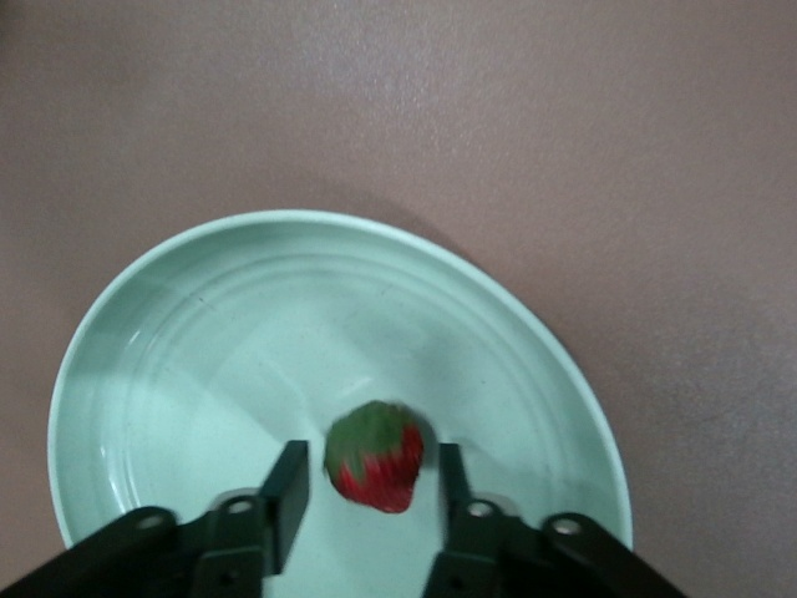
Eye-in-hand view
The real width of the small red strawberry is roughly 0.03 meters.
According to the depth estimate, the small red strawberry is 0.15 meters from the camera.
